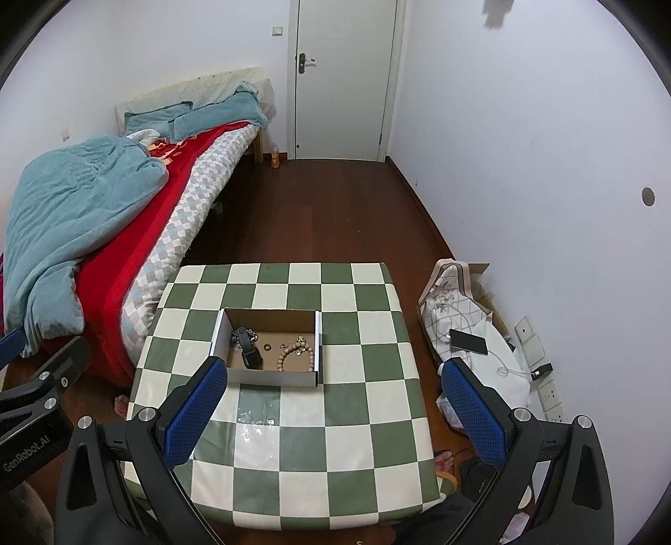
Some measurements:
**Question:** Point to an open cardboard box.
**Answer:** (269, 350)

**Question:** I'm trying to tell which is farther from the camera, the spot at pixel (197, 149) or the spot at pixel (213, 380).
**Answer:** the spot at pixel (197, 149)

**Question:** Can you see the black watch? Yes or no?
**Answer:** yes

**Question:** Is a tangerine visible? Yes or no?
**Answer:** no

